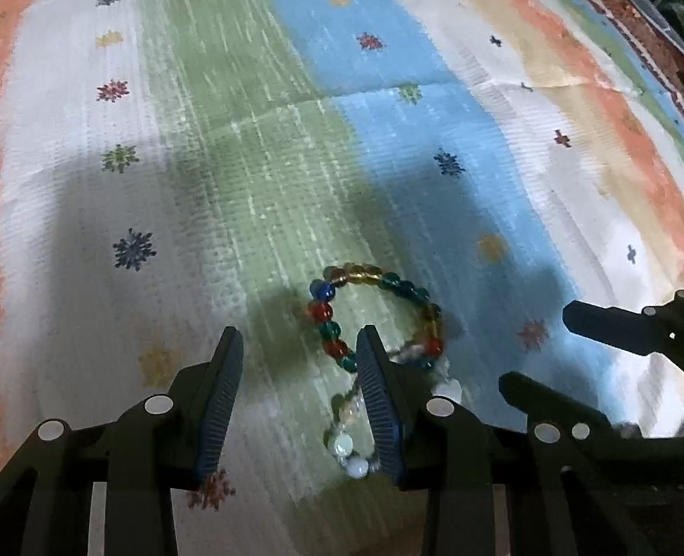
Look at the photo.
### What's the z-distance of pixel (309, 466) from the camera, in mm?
154 mm

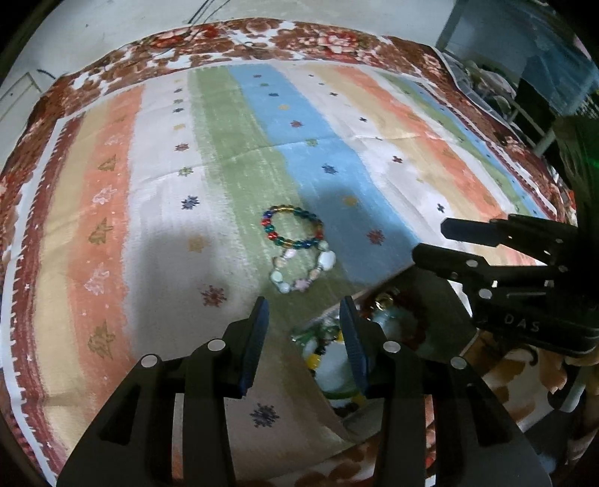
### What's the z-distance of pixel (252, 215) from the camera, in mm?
254 mm

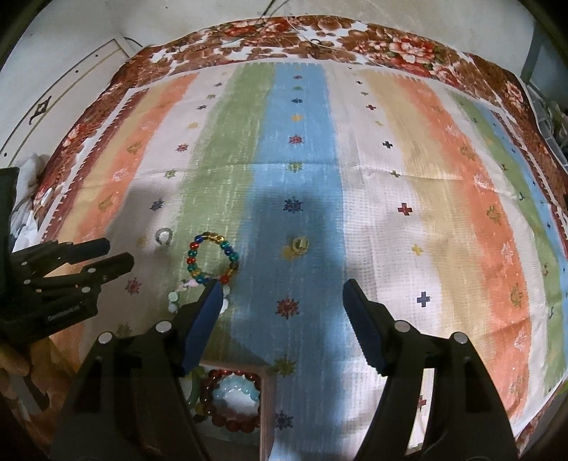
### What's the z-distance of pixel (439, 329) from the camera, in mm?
169 mm

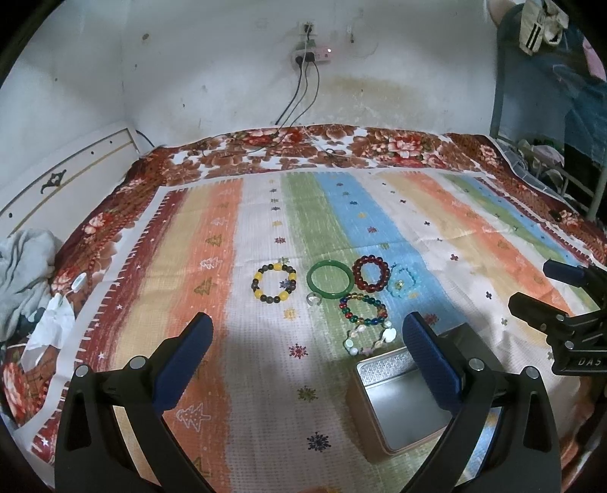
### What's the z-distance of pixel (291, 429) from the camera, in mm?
182 mm

